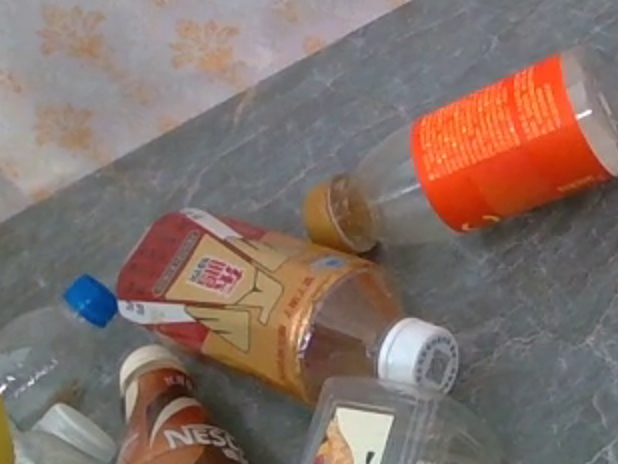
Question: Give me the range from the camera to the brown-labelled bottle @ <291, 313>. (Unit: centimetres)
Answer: 31.3 centimetres

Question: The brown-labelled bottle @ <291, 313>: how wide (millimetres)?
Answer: 58 millimetres

